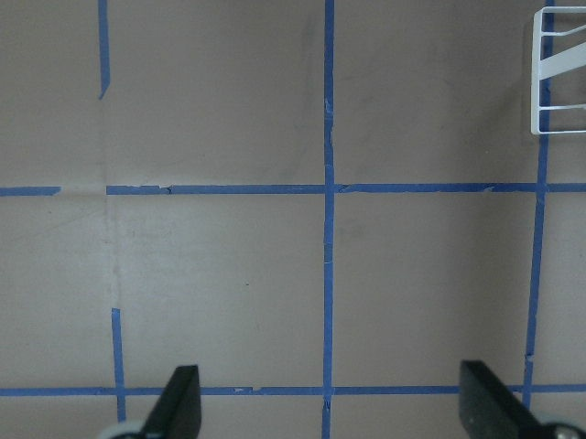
(1) Can you estimate how far the point at (222, 290) is from the point at (146, 250) in mm?
Solution: 97 mm
(2) For the log: distance between the point at (374, 172) and the point at (155, 175) in mm?
Solution: 245 mm
(3) 300 mm: is the point at (146, 250) farther than that from the camera? Return a boolean.
Solution: True
(4) Need depth of the point at (507, 283) from the camera. (in mm)
Solution: 489 mm
(5) Depth to the point at (222, 290), please. (in mm)
Solution: 491 mm
(6) What distance separates the point at (155, 175) from the camera in mm?
Solution: 476 mm
(7) Quick one: depth of the point at (462, 344) in mm?
Solution: 498 mm
